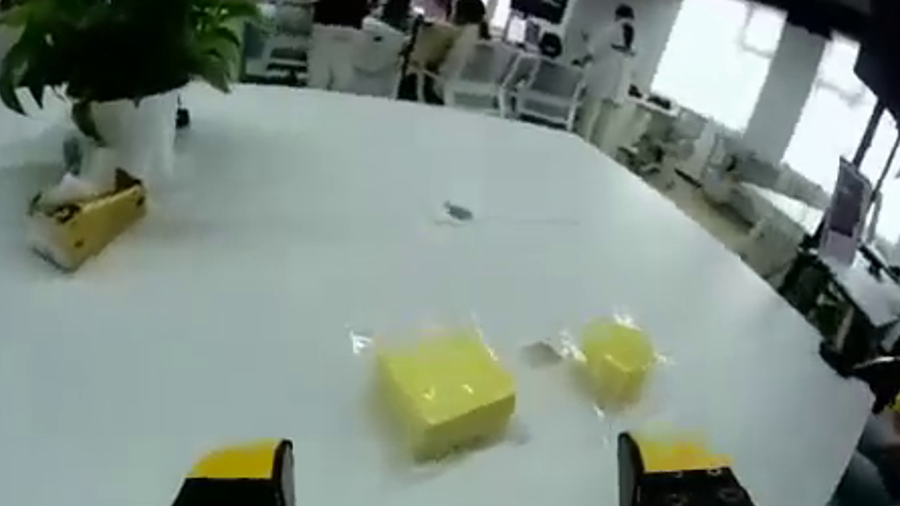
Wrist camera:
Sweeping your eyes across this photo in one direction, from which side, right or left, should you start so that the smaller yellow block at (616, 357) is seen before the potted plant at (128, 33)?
Right.
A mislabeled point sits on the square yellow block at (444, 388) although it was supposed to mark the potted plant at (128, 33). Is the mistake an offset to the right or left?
Right.
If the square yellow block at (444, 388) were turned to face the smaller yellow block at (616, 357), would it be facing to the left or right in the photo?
Right.
